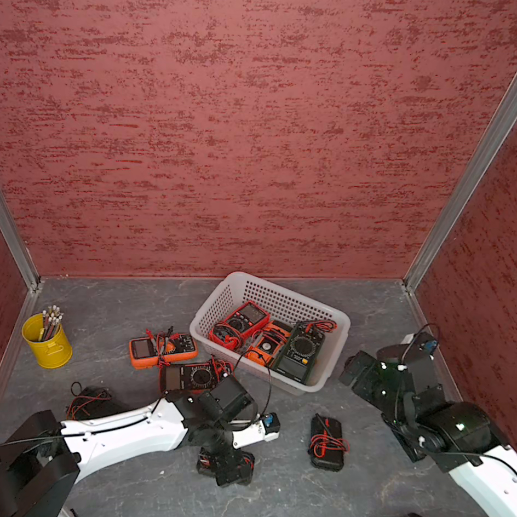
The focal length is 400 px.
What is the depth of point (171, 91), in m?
0.84
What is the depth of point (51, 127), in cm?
90.3
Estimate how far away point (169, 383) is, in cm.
97.9
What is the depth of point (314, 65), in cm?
80.1
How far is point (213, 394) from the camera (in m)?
0.67
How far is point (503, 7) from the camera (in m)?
0.73
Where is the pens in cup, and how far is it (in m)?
(52, 315), 0.912 m
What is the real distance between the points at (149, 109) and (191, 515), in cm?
86.7
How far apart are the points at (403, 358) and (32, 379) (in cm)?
86.9
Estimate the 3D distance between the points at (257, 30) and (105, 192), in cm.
50.4
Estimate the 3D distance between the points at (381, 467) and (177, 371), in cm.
51.4
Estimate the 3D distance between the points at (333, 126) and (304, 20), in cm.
22.3
